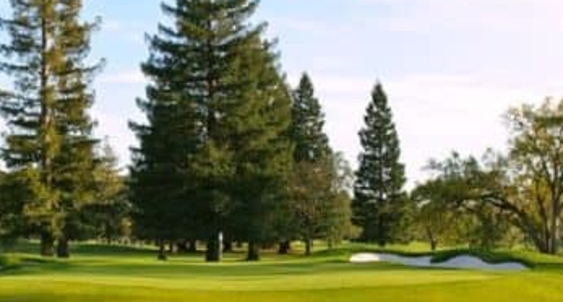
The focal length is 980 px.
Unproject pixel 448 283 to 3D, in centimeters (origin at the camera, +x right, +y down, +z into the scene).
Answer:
(419, 336, 2571)

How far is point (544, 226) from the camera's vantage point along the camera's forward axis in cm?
7493

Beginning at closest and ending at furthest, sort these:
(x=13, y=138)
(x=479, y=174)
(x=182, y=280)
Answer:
(x=182, y=280) < (x=13, y=138) < (x=479, y=174)

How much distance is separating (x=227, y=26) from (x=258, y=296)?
34.0 meters

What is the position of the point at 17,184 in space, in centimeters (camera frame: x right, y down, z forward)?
(-1389, 175, 5049)

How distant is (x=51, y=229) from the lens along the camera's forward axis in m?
50.2

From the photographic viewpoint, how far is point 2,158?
169ft

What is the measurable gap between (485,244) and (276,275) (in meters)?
48.3

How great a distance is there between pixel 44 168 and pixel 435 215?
32.8 m

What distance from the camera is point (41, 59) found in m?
51.7

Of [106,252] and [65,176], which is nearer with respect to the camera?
[65,176]

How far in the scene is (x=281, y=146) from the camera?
5691 centimetres

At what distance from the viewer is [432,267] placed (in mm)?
36008

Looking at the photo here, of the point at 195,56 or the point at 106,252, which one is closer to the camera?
the point at 195,56

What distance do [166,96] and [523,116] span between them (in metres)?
26.9

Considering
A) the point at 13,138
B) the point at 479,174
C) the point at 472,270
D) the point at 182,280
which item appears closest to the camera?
the point at 182,280

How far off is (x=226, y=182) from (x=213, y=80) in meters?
5.94

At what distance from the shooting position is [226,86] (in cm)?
5471

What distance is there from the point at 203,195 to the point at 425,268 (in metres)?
21.4

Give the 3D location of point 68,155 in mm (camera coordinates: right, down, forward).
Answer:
(-11450, 211, 52130)

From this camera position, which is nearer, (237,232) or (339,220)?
(237,232)

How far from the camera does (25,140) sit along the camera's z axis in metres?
51.0

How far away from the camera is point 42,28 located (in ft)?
170
